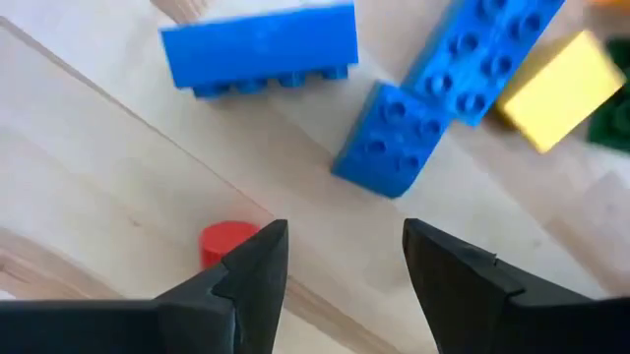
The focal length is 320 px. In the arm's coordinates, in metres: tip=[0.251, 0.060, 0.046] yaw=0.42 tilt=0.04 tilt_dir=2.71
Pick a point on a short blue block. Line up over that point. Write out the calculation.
Short blue block: pixel (388, 147)
Spot straight below the gripper: (345, 180)
Gap right in the image ≈ 0.016 m
Gap up in the image ≈ 0.022 m
Image right, in the arm's axes = (cos(yaw), sin(yaw)) = (cos(0.42), sin(0.42)) = (0.913, 0.408)
Image up, in the arm's axes = (-sin(yaw), cos(yaw)) = (-0.408, 0.913)
Move = gap right * image right + gap up * image up = 0.016 * (0.913, 0.408) + 0.022 * (-0.408, 0.913) = (0.006, 0.027) m
Goal = tip + move = (0.251, 0.060) + (0.006, 0.027) = (0.257, 0.087) m
Length of the move = sqrt(0.006^2 + 0.027^2) = 0.028 m
Lined up before the move (within 0.02 m)? 0.028 >= 0.02, so no
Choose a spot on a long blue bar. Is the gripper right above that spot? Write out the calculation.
Long blue bar: pixel (258, 49)
Spot straight below the gripper: (345, 180)
Gap right in the image ≈ -0.033 m
Gap up in the image ≈ 0.059 m
Image right, in the arm's axes = (cos(yaw), sin(yaw)) = (cos(0.42), sin(0.42)) = (0.913, 0.408)
Image up, in the arm's axes = (-sin(yaw), cos(yaw)) = (-0.408, 0.913)
Move = gap right * image right + gap up * image up = -0.033 * (0.913, 0.408) + 0.059 * (-0.408, 0.913) = (-0.054, 0.040) m
Goal = tip + move = (0.251, 0.060) + (-0.054, 0.040) = (0.197, 0.100) m
Length of the move = sqrt((-0.054)^2 + 0.040^2) = 0.067 m
Lined up (within 0.02 m)? 0.067 >= 0.02, so no
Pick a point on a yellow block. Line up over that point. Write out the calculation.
Yellow block: pixel (556, 88)
Spot straight below the gripper: (345, 180)
Gap right in the image ≈ 0.082 m
Gap up in the image ≈ 0.046 m
Image right, in the arm's axes = (cos(yaw), sin(yaw)) = (cos(0.42), sin(0.42)) = (0.913, 0.408)
Image up, in the arm's axes = (-sin(yaw), cos(yaw)) = (-0.408, 0.913)
Move = gap right * image right + gap up * image up = 0.082 * (0.913, 0.408) + 0.046 * (-0.408, 0.913) = (0.056, 0.075) m
Goal = tip + move = (0.251, 0.060) + (0.056, 0.075) = (0.307, 0.135) m
Length of the move = sqrt(0.056^2 + 0.075^2) = 0.094 m
Lined up before the move (within 0.02 m)? 0.094 >= 0.02, so no
